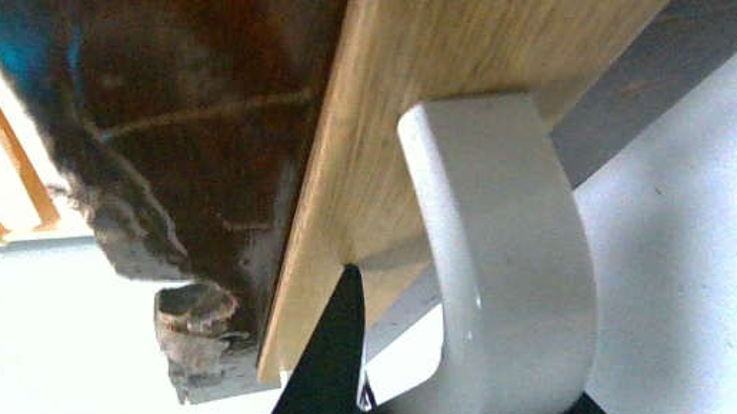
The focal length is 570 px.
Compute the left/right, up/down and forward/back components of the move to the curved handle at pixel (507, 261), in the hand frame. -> 9 mm right, 34 mm up and 34 mm back.
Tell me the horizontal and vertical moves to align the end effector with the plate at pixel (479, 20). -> Go 5 mm right and 55 mm up.
